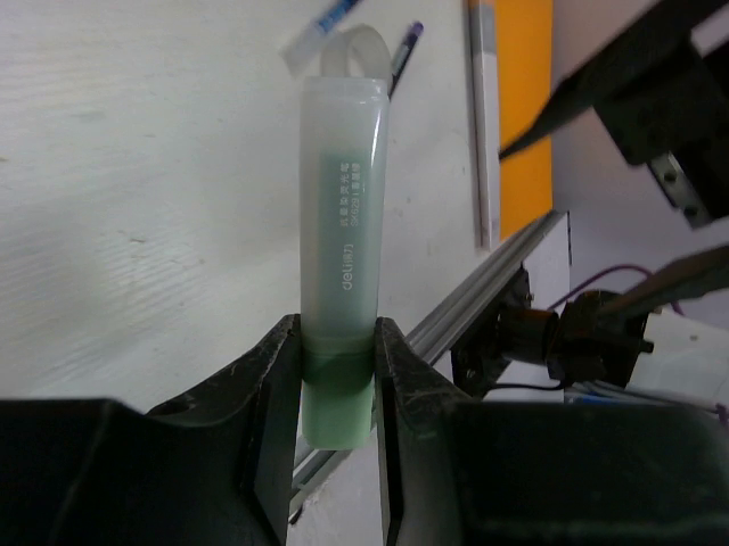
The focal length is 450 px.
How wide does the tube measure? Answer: 2.3 cm.
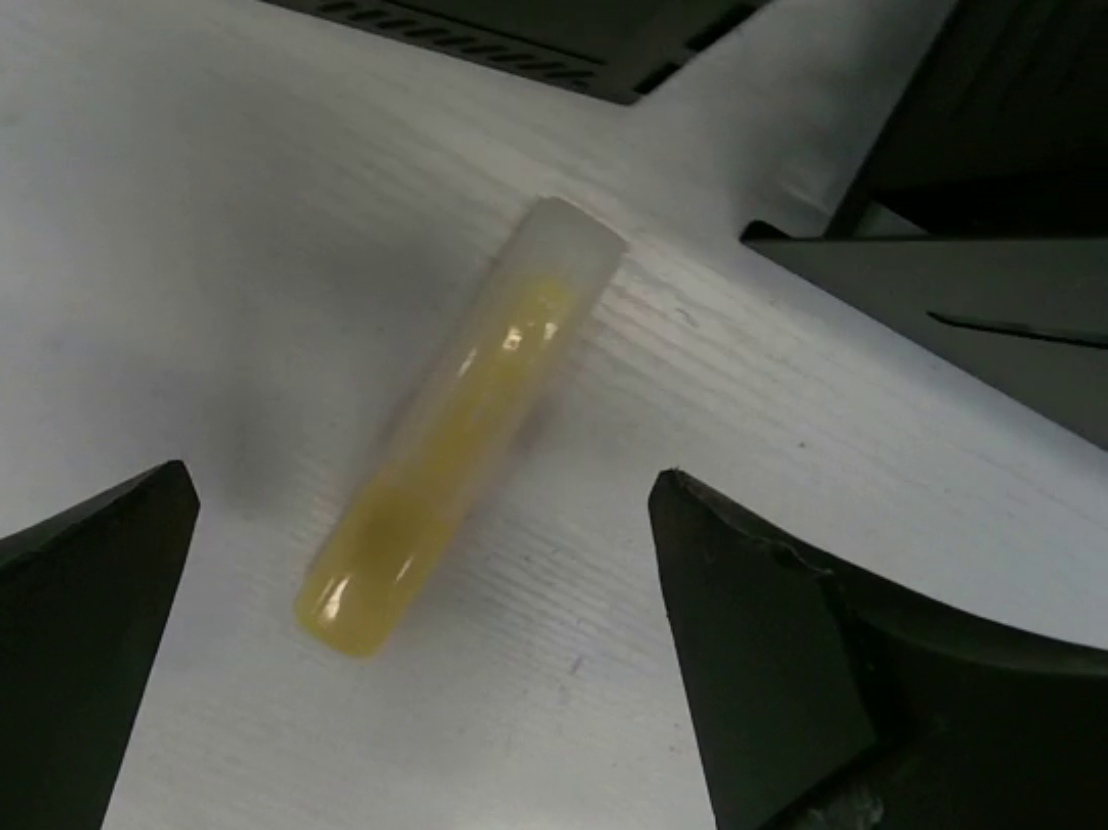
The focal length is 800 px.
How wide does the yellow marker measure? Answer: 2.4 cm.
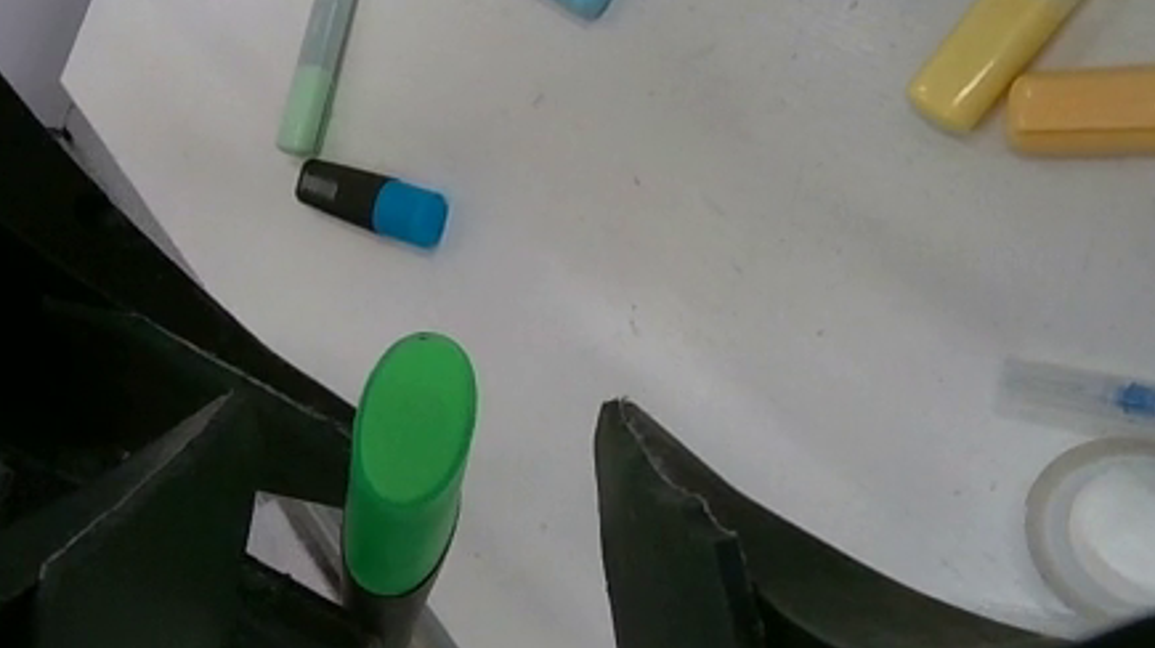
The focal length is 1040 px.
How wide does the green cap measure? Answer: 1.4 cm.
